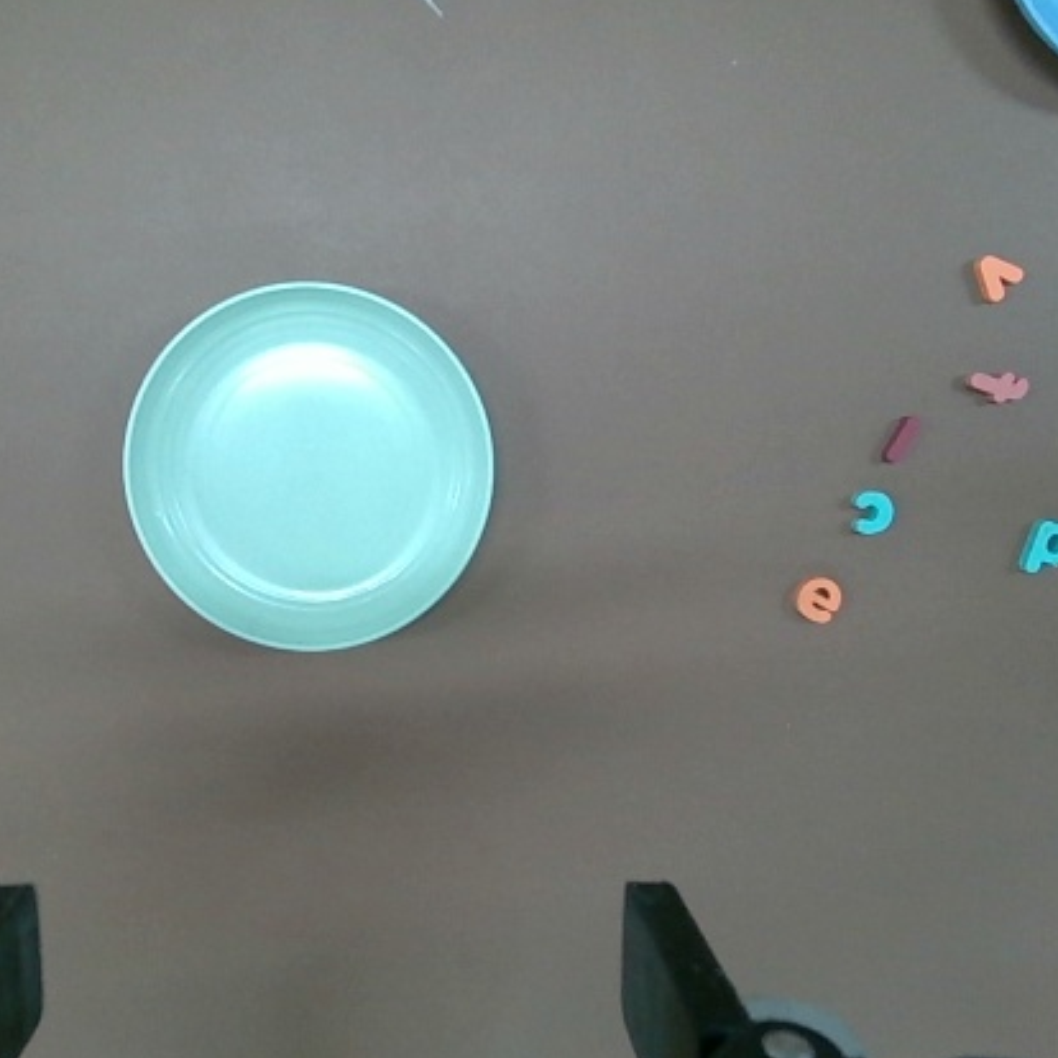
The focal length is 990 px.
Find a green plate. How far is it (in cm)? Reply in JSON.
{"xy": [305, 466], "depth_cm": 54.8}
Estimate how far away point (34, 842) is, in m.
0.582
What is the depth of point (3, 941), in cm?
13.6
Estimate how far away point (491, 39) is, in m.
0.525
